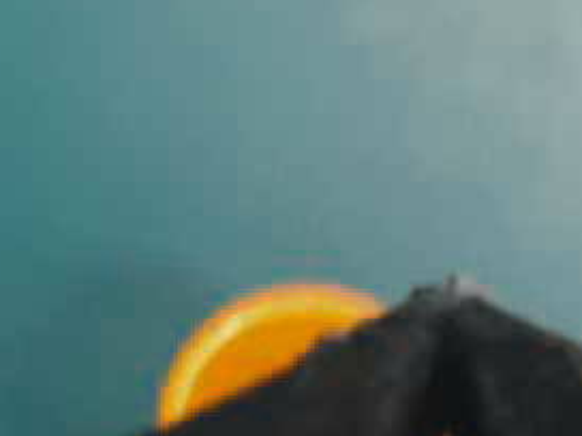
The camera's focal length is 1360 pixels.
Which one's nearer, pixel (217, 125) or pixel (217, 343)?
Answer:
pixel (217, 343)
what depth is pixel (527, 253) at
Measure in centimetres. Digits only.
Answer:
38.5
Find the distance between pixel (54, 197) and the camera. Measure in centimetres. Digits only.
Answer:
38.1
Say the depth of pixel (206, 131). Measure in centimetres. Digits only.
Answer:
39.2
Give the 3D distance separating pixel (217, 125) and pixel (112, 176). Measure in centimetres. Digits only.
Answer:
3.3
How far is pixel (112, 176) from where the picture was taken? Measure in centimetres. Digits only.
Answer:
38.5
